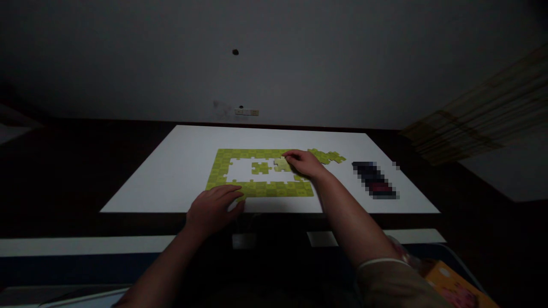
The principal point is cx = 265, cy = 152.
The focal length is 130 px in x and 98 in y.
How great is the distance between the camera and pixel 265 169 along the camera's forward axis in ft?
1.45

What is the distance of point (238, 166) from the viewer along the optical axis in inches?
17.53

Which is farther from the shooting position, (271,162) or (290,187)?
(271,162)

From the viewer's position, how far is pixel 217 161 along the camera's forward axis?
0.45 meters

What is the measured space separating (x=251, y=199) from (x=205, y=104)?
4.358 ft

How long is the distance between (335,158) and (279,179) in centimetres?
24.8

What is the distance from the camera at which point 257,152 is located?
49.7 cm

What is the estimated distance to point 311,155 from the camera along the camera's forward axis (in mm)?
402

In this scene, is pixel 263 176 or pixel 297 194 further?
pixel 263 176

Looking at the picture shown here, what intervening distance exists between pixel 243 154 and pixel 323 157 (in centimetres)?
29.9

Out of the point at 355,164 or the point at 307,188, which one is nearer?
the point at 307,188

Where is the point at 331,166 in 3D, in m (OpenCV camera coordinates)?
(0.239, 0.069, 0.478)

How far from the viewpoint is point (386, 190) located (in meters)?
0.41

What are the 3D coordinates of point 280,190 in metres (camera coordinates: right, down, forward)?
(0.046, 0.149, 0.388)

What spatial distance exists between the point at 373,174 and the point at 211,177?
1.705ft

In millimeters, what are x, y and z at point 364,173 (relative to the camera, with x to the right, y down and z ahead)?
(334, 97, 447)

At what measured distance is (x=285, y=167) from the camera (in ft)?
1.45

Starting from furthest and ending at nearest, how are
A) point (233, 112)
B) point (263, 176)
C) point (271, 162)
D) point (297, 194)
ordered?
point (233, 112) > point (271, 162) > point (263, 176) > point (297, 194)

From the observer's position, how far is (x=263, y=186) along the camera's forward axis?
39.4 centimetres

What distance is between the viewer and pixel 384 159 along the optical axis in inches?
18.98

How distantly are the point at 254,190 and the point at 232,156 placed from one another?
18.0 cm

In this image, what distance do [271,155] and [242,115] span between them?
1080 mm

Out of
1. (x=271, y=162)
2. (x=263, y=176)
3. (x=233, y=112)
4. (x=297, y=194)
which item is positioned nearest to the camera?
(x=297, y=194)
